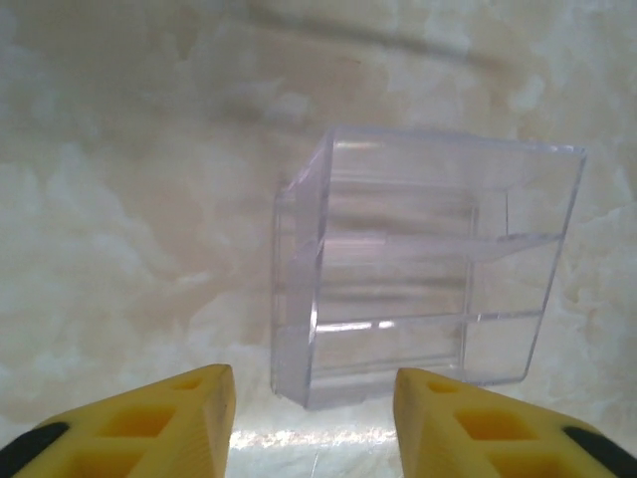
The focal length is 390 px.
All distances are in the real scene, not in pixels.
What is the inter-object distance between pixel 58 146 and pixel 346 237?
12.6 centimetres

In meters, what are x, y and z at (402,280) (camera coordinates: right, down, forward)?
(0.046, 0.019, 0.200)

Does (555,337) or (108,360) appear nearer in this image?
(108,360)

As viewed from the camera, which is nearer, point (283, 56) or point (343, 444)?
point (283, 56)

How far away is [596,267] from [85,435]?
0.908 feet

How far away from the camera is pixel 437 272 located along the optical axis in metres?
0.206

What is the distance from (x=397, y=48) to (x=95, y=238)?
0.524 feet

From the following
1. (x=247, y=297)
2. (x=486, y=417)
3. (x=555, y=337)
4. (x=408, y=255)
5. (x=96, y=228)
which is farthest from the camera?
(x=555, y=337)

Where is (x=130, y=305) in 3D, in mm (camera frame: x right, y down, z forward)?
(-76, 26, 164)

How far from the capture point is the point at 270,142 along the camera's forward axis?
173mm

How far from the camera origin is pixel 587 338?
0.244 metres

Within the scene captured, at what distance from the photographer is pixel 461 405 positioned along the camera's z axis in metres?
0.071

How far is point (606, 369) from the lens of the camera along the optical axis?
25.2 cm

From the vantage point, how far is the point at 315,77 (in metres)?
0.175

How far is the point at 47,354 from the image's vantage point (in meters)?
0.157

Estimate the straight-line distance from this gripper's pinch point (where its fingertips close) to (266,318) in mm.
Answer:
91

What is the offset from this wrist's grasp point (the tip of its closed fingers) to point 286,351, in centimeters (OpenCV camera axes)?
(-1.3, 1.7, 9.2)

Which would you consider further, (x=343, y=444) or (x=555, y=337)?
(x=555, y=337)

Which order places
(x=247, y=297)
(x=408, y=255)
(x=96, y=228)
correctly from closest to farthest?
(x=96, y=228), (x=247, y=297), (x=408, y=255)

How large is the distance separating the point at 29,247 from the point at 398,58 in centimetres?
18.0

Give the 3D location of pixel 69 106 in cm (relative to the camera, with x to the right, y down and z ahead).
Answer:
(-9.4, -5.3, 14.9)

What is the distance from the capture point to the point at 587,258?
23.6 cm

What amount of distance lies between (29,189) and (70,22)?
0.065 m

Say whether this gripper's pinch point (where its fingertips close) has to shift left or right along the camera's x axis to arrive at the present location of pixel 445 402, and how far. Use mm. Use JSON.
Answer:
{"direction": "right", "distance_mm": 24}

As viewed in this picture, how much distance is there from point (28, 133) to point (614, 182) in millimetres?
304

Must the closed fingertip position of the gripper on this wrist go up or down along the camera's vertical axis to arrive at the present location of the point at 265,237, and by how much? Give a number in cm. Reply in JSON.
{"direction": "up", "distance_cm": 3.6}

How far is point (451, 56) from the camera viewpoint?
0.194m
